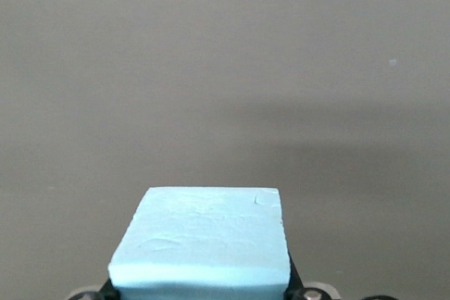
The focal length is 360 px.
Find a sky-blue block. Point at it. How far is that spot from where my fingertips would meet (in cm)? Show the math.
Where the fingertips would meet: pixel (210, 279), depth ≈ 16.4 cm
Sky-blue block: pixel (199, 265), depth ≈ 11.7 cm
Ahead = object depth − fingertip depth = 11.7 − 16.4 = -4.7 cm
Right of the fingertips ≈ 0.0 cm
Down from the fingertips ≈ -2.2 cm
Straight-line distance = √(ahead² + right² + down²) = √((-4.7)² + 0.0² + (-2.2)²) = 5.2 cm
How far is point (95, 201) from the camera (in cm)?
58.0
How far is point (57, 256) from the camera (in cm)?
61.8
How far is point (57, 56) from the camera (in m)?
0.499
